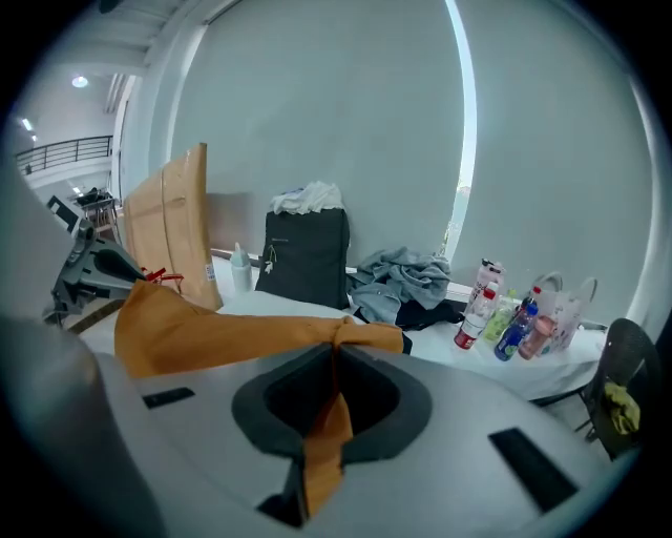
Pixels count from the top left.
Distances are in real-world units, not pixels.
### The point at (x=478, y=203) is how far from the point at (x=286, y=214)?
687 mm

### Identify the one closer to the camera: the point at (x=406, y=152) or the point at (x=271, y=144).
The point at (x=406, y=152)

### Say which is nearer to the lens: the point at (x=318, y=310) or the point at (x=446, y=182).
The point at (x=318, y=310)

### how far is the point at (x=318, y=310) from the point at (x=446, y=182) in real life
584 mm

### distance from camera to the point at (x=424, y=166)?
444 mm

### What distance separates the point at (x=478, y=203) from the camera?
423 mm

